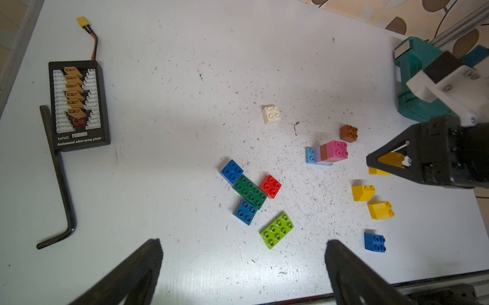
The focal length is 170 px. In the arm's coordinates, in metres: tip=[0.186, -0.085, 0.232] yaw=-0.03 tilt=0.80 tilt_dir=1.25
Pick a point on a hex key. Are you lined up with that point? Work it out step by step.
Hex key: at (62, 185)
Going straight down, the gripper lands at: (208, 219)
Error right in the image ≈ -0.222 m
Error up in the image ≈ 0.051 m
Image right, in the arm's axes = (cos(yaw), sin(yaw)) = (cos(-0.03), sin(-0.03)) = (1.000, -0.030)
Image up, in the arm's axes = (-sin(yaw), cos(yaw)) = (0.030, 1.000)
Move = error right × image right + error up × image up = -0.222 × (1.000, -0.030) + 0.051 × (0.030, 1.000) = (-0.220, 0.058) m
Goal = tip + move = (0.186, -0.085) + (-0.220, 0.058) = (-0.034, -0.027) m
Distance to move = √((-0.220)² + 0.058²) = 0.228 m
Lined up (within 0.02 m)? 0.228 ≥ 0.02, so no
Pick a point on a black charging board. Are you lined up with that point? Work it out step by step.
Black charging board: at (77, 105)
Going straight down, the gripper lands at: (208, 219)
Error right in the image ≈ -0.219 m
Error up in the image ≈ 0.170 m
Image right, in the arm's axes = (cos(yaw), sin(yaw)) = (cos(-0.03), sin(-0.03)) = (1.000, -0.030)
Image up, in the arm's axes = (-sin(yaw), cos(yaw)) = (0.030, 1.000)
Move = error right × image right + error up × image up = -0.219 × (1.000, -0.030) + 0.170 × (0.030, 1.000) = (-0.214, 0.177) m
Goal = tip + move = (0.186, -0.085) + (-0.214, 0.177) = (-0.028, 0.092) m
Distance to move = √((-0.214)² + 0.177²) = 0.278 m
Lined up (within 0.02 m)? 0.278 ≥ 0.02, so no
